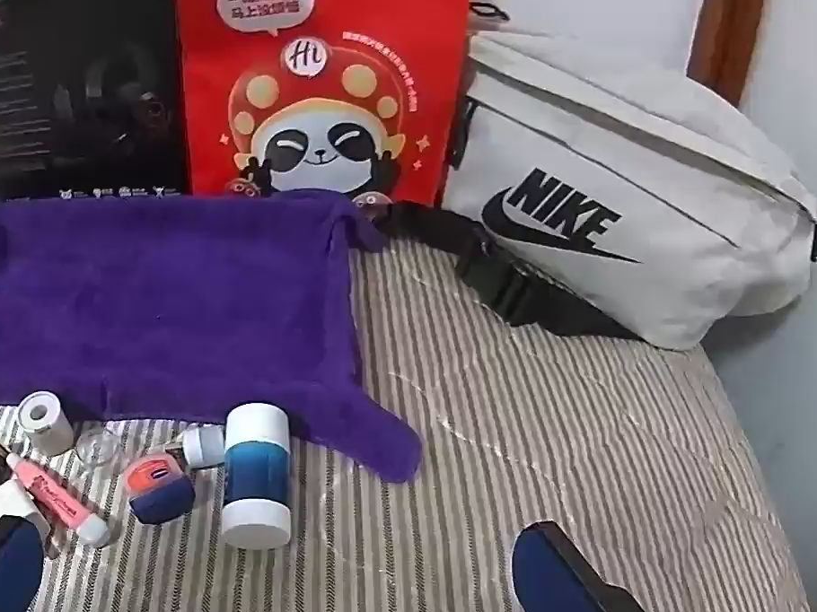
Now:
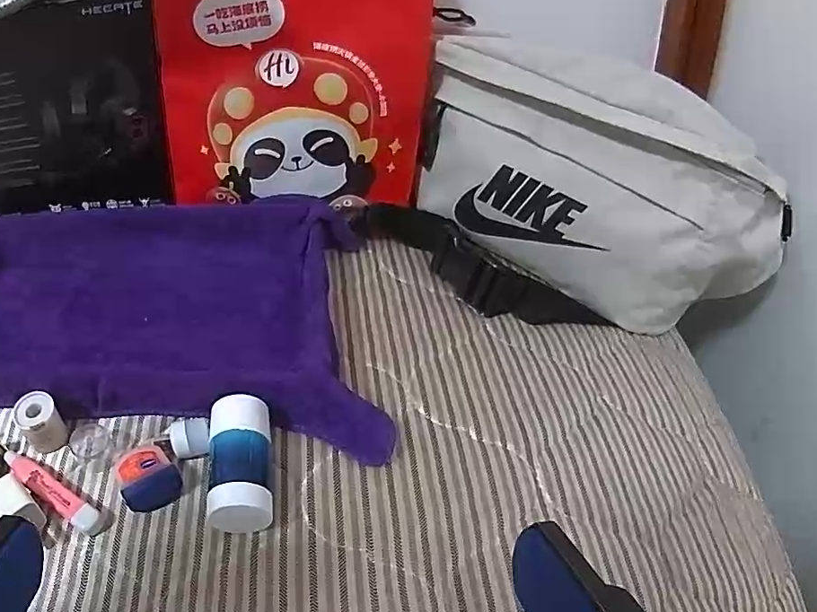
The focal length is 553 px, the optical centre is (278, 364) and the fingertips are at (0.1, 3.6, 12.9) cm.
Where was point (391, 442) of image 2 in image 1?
[415, 458]
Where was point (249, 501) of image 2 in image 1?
[266, 519]
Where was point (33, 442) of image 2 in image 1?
[37, 445]
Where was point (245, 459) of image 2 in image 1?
[263, 474]
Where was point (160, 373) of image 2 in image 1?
[173, 375]
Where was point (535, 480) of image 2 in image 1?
[560, 501]
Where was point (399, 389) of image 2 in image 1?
[423, 400]
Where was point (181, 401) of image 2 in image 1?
[195, 405]
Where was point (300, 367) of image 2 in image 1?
[321, 374]
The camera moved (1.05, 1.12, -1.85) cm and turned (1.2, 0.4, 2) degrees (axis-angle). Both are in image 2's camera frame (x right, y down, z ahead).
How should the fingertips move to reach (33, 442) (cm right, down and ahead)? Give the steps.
Match in image 1: (37, 445)
Lens distortion: noticeable, but triangulation still works here
Corrected for the turn = (37, 445) rotated by (-1.2, -0.4, -2) degrees = (35, 466)
Disparity in y = 466 - 442 = 24 px
Pixels from centre = 466 - 364 = 102 px
Depth = (focal length * move down - pixels from centre * move ahead) / disparity = (553 * 1.12 - 102 * (-1.85)) / 24 = (619.36 - (-188.7)) / 24 = 808.06 / 24 = 33.7 cm
Right of the camera ~ -16.2 cm
Down from the camera ~ 5.2 cm
Offset = (right, down, depth) - fingertips = (-16.2, 5.2, 33.7) - (0.1, 3.6, 12.9) = (-16.3, 1.6, 20.8) cm
Is that point where the fingertips would close? no
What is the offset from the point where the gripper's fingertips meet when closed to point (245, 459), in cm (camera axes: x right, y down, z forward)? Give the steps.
Match in image 1: (263, 474)
Lens distortion: small
Corrected for the turn = (263, 474) rotated by (-1.2, -0.4, -2) degrees = (263, 487)
Disparity in y = 487 - 459 = 28 px
Pixels from centre = 487 - 364 = 123 px
Depth = (focal length * move down - pixels from centre * move ahead) / disparity = (553 * 1.12 - 123 * (-1.85)) / 28 = (619.36 - (-227.55)) / 28 = 846.91 / 28 = 30.2 cm
Right of the camera = (x - centre x) * depth / focal length = (245 - 278) * 30.2 / 553 = -1.8 cm
Down from the camera = (y - centre y) * depth / focal length = (459 - 364) * 30.2 / 553 = 5.2 cm
Offset = (right, down, depth) - fingertips = (-1.8, 5.2, 30.2) - (0.1, 3.6, 12.9) = (-1.9, 1.6, 17.3) cm
Is that point where the fingertips would close? no
